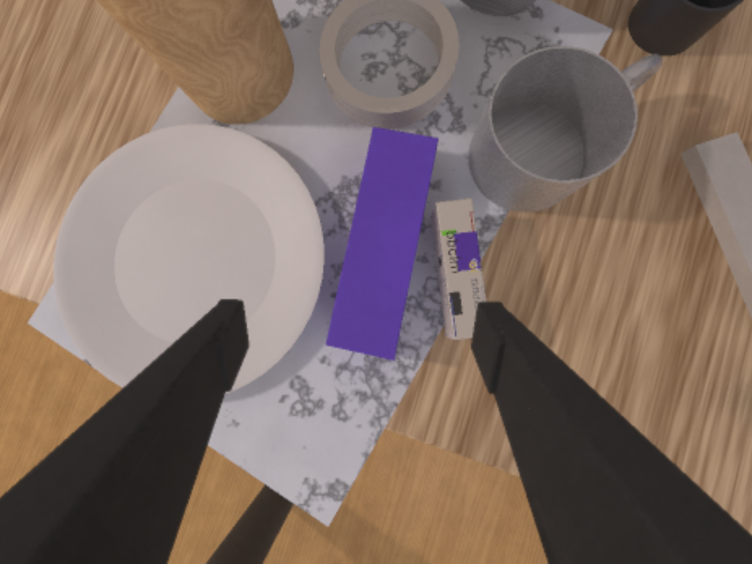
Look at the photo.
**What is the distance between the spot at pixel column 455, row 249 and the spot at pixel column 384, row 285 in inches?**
1.9

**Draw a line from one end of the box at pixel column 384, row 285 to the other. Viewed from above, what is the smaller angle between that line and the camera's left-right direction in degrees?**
78

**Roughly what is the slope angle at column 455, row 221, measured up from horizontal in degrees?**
0

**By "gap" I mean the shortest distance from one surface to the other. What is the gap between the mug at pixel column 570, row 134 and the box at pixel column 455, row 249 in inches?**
0.8

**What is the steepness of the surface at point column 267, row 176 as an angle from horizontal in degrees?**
19

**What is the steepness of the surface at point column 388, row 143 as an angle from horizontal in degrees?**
0

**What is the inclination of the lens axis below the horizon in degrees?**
85

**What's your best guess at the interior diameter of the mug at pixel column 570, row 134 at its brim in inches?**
3.1

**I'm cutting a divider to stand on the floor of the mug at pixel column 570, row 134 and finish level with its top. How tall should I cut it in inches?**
2.3

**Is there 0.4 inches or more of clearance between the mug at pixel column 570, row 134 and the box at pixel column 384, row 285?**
Yes

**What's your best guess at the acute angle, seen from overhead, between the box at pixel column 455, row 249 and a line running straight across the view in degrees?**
84

